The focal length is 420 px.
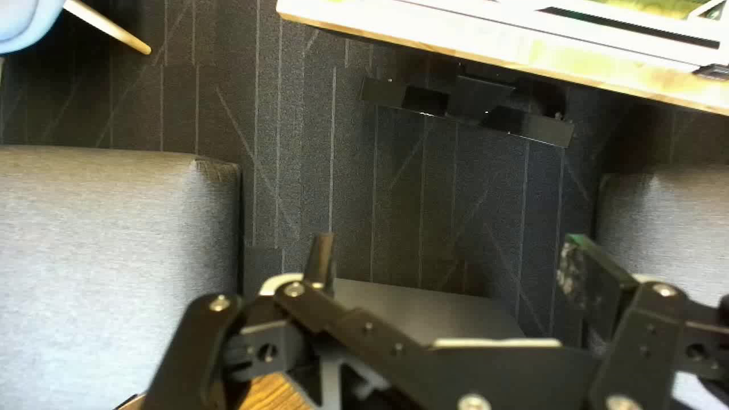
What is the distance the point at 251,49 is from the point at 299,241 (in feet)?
2.268

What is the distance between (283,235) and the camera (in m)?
1.454

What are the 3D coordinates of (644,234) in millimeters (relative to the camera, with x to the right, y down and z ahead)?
(674, 68, 1015)

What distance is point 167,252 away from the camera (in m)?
1.099

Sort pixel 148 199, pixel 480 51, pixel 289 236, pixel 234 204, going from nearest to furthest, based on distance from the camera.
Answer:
pixel 480 51, pixel 148 199, pixel 234 204, pixel 289 236

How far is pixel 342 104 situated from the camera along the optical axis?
1407mm

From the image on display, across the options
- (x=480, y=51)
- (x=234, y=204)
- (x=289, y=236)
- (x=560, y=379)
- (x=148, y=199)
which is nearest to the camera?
(x=560, y=379)

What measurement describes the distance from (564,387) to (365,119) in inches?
53.29

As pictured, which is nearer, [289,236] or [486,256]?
[486,256]

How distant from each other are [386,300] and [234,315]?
3.864 ft

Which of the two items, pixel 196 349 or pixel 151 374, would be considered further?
pixel 151 374

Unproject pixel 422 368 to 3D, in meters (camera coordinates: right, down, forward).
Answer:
(0.010, 0.030, 0.078)

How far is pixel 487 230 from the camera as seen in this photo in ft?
4.454

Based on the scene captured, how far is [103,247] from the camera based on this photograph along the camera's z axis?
1.105m

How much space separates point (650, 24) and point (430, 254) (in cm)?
99.3

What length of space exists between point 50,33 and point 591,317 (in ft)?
6.667

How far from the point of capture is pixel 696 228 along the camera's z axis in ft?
3.065

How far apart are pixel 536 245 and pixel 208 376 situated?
139.2 centimetres

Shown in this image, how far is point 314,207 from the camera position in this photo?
1433 millimetres

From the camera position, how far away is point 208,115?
58.75 inches

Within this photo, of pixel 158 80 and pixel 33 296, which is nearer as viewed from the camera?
pixel 33 296

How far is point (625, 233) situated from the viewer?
1.078 metres

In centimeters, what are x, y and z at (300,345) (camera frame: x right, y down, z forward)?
(-1.8, 3.8, 11.4)
